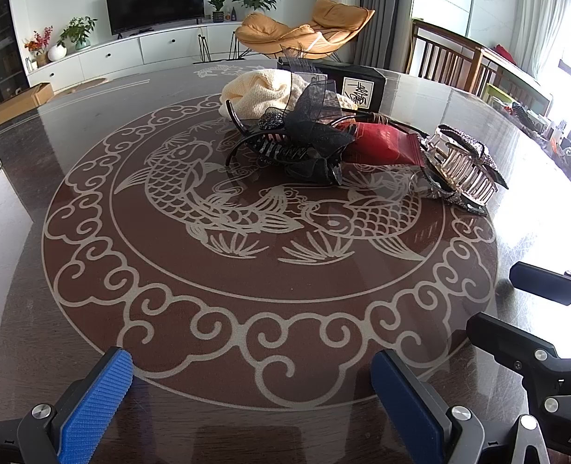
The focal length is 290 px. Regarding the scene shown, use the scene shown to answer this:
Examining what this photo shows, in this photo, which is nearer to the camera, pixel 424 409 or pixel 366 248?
pixel 424 409

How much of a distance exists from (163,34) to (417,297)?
276.7 cm

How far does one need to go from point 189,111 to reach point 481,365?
322 millimetres

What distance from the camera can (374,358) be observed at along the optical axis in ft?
0.347

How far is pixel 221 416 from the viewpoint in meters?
0.091

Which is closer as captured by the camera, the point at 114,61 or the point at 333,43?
the point at 333,43

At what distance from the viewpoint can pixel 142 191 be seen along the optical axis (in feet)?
0.580

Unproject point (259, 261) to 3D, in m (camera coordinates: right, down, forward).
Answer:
(-0.013, 0.015, 0.146)

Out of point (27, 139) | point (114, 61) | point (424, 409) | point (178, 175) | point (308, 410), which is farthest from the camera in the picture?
point (114, 61)

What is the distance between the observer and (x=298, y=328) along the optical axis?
122mm

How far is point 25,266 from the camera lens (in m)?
0.125

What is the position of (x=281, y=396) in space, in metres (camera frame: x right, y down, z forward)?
(0.000, 0.065, 0.100)

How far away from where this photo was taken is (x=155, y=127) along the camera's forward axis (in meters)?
0.245

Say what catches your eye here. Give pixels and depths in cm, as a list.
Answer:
- soft cream knitted cloth (261,88): 18.6 cm
- black gauzy ribbon bow (312,118): 16.1 cm

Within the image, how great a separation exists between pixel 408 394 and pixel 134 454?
0.104 metres

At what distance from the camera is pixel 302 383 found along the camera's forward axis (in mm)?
105

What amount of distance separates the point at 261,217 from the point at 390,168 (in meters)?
0.126

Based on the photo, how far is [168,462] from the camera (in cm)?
7.5
